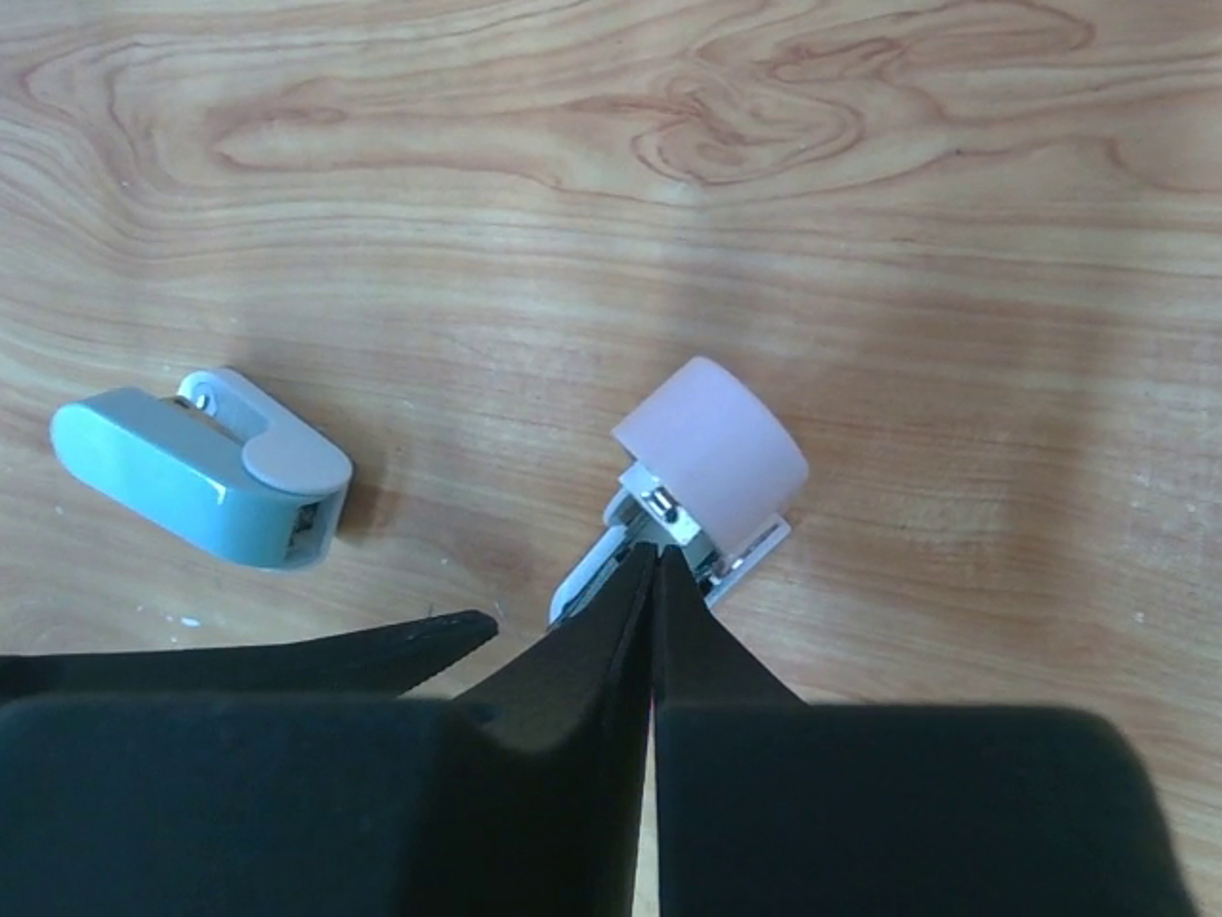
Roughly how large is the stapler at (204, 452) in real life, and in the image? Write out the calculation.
Real size ≈ 6.3 cm
Endpoints: (101, 394), (335, 527)
Apparent size = √((335 − 101)² + (527 − 394)²) = 269 px
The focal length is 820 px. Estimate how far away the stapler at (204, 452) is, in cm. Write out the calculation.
Depth = focal length × real size / apparent size = 820 × 6.3 / 269 = 19.2 cm
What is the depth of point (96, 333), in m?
0.254
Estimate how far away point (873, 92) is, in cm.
14.4
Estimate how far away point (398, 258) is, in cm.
19.7
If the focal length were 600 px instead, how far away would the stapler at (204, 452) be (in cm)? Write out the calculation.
Depth = focal length × real size / apparent size = 600 × 6.3 / 269 = 14.1 cm
